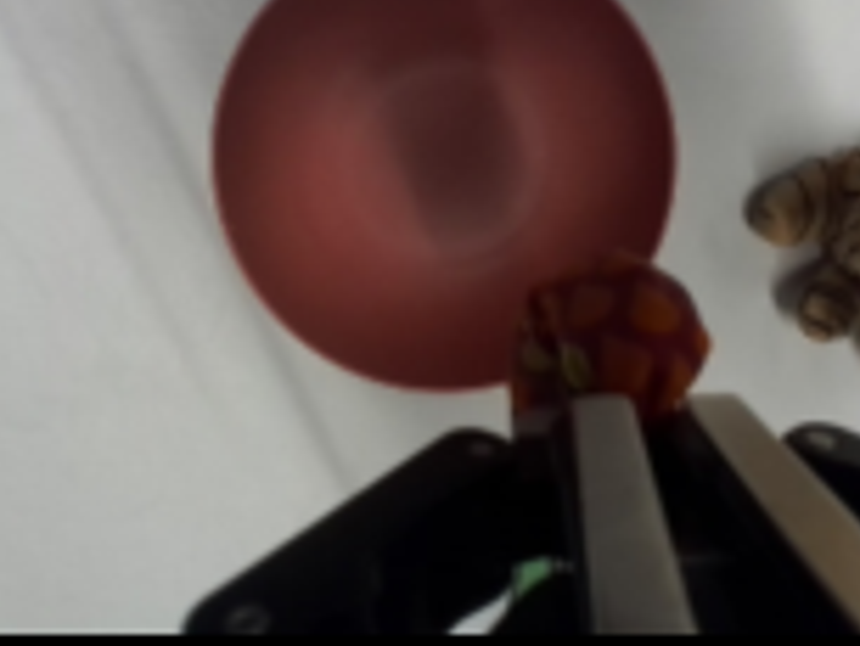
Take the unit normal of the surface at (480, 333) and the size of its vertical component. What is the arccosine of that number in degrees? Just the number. 64
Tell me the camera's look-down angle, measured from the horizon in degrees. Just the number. 74
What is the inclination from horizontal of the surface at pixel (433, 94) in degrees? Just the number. 1
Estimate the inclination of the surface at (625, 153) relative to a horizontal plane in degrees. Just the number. 62
